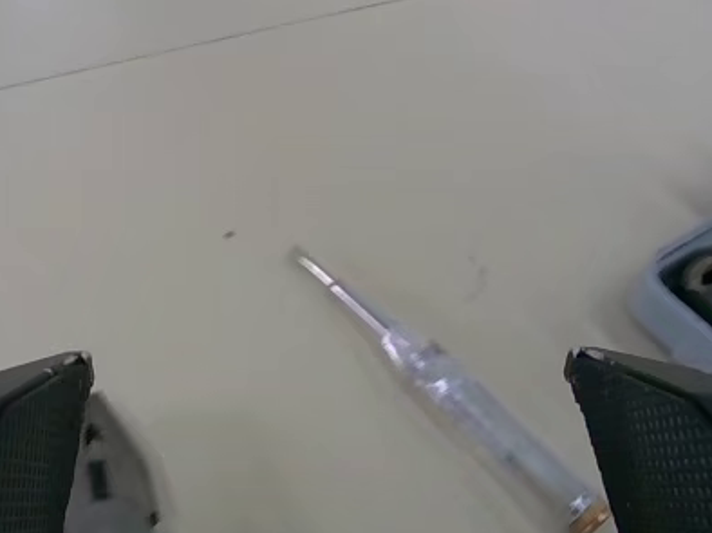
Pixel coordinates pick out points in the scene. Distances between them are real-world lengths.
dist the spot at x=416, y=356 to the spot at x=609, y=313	67mm.
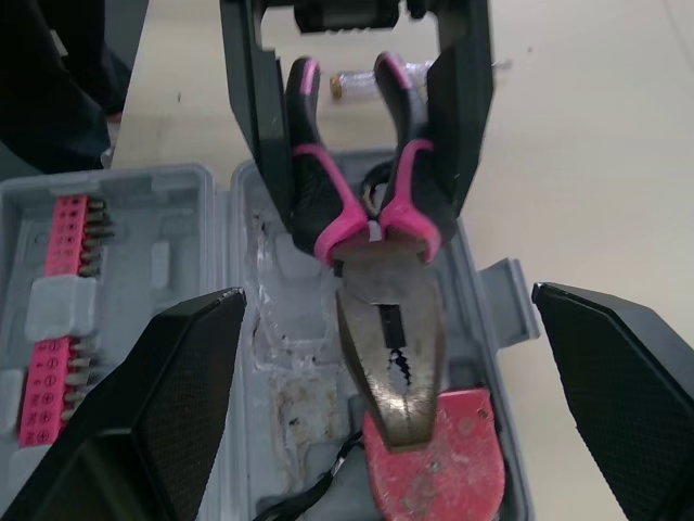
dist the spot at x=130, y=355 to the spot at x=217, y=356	19mm.
